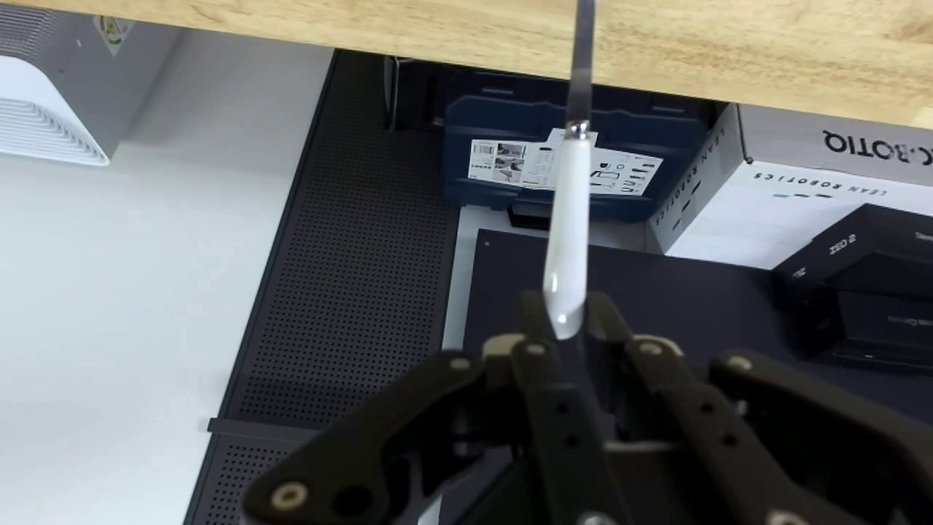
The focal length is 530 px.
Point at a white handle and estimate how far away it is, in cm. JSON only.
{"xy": [565, 263], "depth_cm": 15.7}
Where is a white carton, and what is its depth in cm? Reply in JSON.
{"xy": [789, 166], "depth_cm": 68.1}
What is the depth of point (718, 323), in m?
0.869
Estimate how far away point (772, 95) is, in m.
0.409
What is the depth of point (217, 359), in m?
0.837
